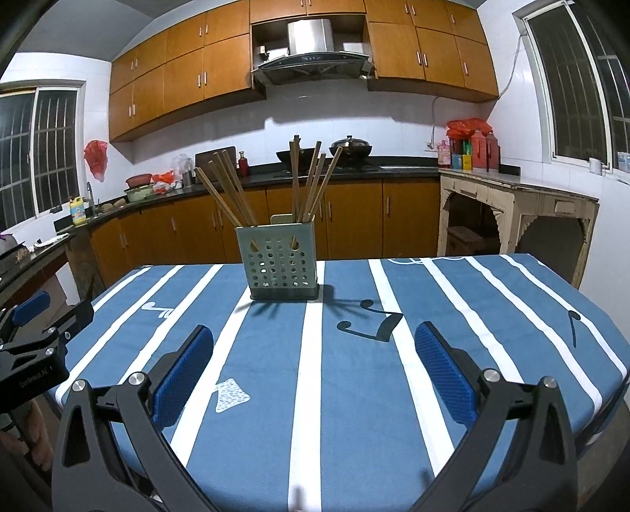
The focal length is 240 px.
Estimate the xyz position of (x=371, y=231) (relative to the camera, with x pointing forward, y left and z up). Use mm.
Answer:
(1591, -382, 163)

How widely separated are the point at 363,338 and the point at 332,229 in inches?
51.63

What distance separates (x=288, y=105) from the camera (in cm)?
179.3

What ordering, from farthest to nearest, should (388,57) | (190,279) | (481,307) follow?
(388,57), (190,279), (481,307)

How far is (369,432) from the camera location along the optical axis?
0.626ft

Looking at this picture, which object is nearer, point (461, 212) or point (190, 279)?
point (190, 279)

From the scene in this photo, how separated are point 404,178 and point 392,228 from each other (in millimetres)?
347

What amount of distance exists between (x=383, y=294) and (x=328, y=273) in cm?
13.8

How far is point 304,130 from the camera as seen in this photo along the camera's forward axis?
1.871m

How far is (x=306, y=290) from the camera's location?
433mm

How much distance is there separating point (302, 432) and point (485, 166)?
2095mm

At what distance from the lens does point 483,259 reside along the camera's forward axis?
20.77 inches

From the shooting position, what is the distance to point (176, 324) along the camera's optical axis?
37.2 cm

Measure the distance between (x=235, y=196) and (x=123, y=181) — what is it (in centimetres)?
256.7

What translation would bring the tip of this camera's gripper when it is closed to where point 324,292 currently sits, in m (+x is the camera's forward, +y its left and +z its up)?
(0.328, -0.018, -0.032)

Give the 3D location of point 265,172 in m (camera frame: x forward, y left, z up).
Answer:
(2.023, 0.435, 0.733)

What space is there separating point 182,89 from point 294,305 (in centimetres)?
204.8

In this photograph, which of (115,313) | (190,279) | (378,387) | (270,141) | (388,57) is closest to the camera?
(378,387)

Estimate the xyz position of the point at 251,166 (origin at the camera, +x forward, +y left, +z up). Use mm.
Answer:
(2002, 560, 790)

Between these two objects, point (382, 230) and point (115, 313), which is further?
point (382, 230)

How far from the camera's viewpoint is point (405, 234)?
1.581m

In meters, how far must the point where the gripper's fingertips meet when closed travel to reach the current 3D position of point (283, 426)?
0.162

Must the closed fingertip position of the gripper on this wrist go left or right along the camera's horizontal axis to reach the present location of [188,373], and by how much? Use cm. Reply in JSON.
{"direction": "left", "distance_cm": 5.3}

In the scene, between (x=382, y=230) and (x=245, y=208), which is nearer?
(x=245, y=208)

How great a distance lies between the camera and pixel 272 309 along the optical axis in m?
0.413

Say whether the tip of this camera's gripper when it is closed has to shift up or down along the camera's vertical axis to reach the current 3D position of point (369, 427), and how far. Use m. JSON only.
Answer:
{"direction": "down", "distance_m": 0.137}

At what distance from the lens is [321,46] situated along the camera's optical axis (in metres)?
1.327
